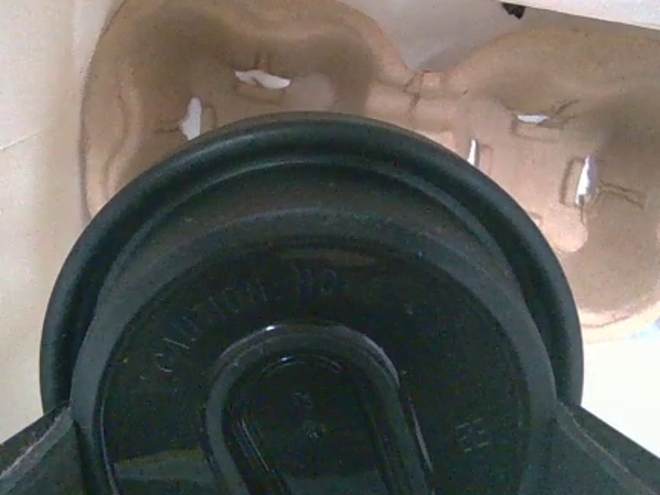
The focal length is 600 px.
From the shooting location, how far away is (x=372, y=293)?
8.3cm

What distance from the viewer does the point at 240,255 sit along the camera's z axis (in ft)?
0.260

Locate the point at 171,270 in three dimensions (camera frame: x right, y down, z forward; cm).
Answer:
(-2.1, 0.3, 7.7)

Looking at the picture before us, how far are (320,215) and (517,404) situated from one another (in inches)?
1.53

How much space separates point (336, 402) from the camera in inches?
3.38

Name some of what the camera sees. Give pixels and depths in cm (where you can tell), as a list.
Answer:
- pulp carrier (610, 165)
- takeout coffee (305, 364): 8.5 cm

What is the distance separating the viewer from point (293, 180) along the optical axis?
88mm

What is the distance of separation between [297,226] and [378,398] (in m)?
0.026

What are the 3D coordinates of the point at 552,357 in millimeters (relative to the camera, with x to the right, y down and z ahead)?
(37, 18, 102)

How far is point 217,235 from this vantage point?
3.05 inches

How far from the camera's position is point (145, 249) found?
0.084 meters

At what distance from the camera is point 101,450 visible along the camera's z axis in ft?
0.275

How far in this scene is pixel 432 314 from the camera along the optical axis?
0.084m

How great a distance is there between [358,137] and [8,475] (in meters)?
0.064

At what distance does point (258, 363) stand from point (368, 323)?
1.6 centimetres
